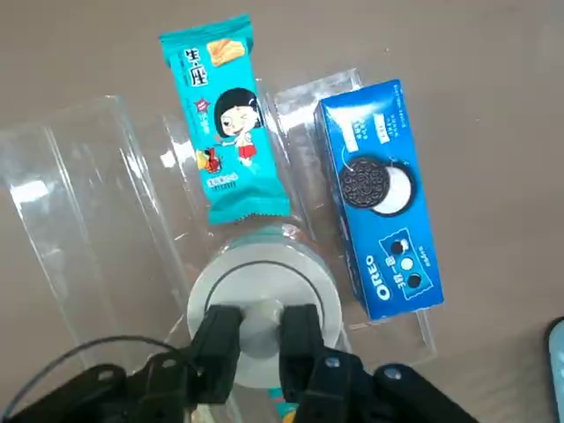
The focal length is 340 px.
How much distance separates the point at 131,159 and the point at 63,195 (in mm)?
76

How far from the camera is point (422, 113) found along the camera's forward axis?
33.0 cm

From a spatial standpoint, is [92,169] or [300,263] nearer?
[300,263]

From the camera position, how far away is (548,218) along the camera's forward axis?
0.35m

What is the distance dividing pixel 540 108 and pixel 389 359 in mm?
295

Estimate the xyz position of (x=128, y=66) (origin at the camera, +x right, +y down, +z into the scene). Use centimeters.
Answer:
(-14.7, -14.0, 31.8)

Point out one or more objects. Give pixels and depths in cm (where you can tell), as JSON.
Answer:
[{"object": "blue Oreo box", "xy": [378, 198], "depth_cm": 25.5}, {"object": "glass cookie jar", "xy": [196, 300]}, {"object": "teal snack pack", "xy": [224, 122], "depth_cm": 20.5}, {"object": "round silvery metal lid", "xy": [303, 290], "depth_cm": 16.7}]

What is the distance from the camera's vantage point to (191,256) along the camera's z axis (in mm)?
342

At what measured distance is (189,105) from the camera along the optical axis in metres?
0.20

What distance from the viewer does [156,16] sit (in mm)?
313

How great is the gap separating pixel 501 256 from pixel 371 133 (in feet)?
0.71

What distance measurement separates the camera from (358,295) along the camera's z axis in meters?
0.29

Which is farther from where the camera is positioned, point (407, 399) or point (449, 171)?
point (449, 171)

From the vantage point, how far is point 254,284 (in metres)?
0.17

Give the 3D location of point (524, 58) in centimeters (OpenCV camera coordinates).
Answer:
(23.1, -15.1, 32.5)

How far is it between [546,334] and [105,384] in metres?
0.43

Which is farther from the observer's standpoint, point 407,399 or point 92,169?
point 92,169

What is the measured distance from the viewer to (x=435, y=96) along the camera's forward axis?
32.8 centimetres
